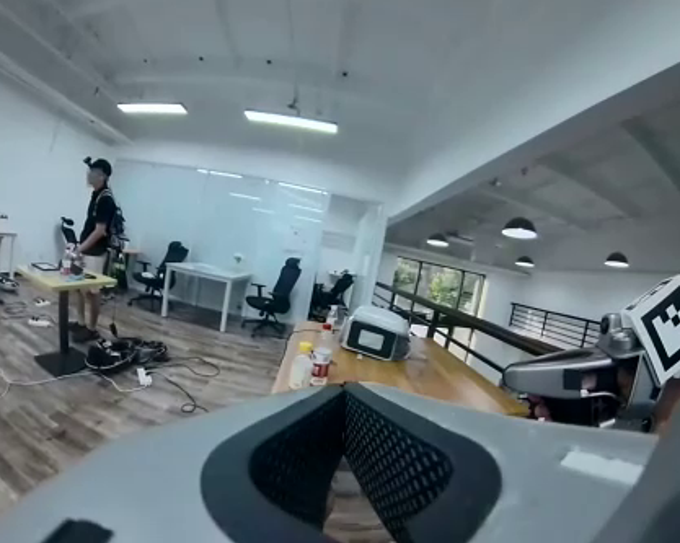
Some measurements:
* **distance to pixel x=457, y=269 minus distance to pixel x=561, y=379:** 6.99 m
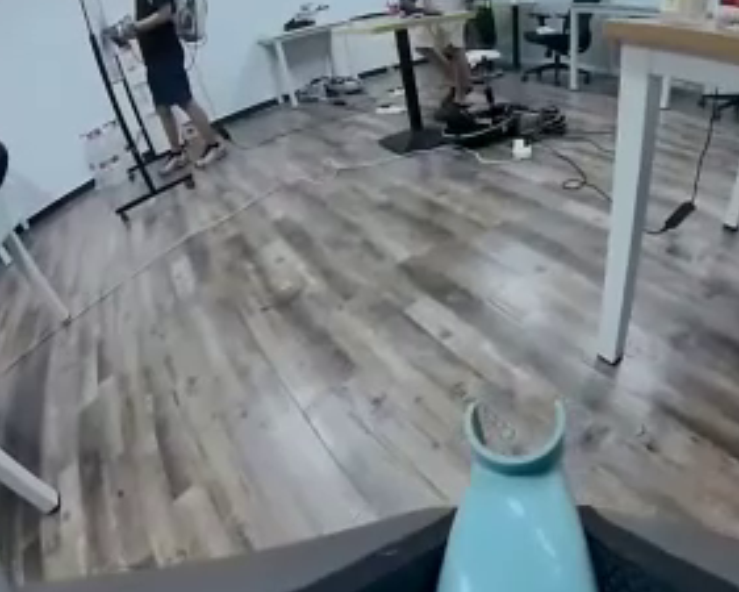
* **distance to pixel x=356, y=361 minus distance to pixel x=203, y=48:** -2.87 m
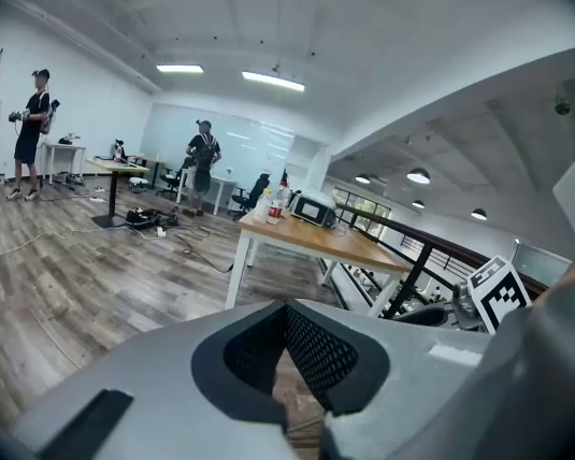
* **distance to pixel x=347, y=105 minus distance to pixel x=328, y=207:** 2.27 m
